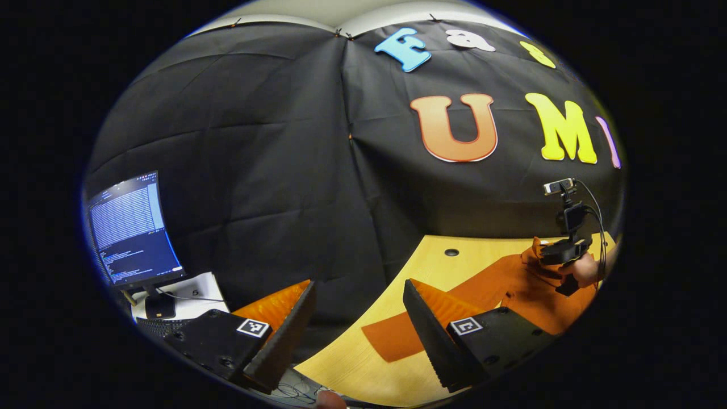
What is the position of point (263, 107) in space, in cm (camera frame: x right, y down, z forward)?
(-38.1, -45.0, 52.2)

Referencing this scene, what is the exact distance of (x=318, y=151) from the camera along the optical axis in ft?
2.137

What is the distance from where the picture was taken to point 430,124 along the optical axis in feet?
1.823

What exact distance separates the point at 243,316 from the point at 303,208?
1.959 ft

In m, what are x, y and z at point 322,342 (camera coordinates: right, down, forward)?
(-0.210, 0.811, 0.704)

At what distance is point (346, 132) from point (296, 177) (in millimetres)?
297

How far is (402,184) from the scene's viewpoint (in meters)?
0.695

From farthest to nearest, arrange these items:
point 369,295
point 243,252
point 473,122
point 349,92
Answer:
point 369,295, point 349,92, point 243,252, point 473,122

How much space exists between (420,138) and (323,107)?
1.381 feet

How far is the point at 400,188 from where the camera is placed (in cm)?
71.0

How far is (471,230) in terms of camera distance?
2.051 feet

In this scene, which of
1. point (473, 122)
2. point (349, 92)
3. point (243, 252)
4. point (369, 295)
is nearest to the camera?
point (473, 122)

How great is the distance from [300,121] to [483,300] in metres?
0.870

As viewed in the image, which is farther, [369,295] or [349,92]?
[369,295]

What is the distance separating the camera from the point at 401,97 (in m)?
0.573

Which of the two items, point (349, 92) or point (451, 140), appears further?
point (349, 92)

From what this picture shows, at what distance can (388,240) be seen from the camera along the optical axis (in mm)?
786

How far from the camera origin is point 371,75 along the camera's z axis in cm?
57.7

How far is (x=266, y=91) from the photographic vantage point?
50.7 cm

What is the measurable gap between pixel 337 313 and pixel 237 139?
0.943m

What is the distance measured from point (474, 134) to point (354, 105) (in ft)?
1.654

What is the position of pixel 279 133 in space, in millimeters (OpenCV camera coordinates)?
(-310, -323, 580)
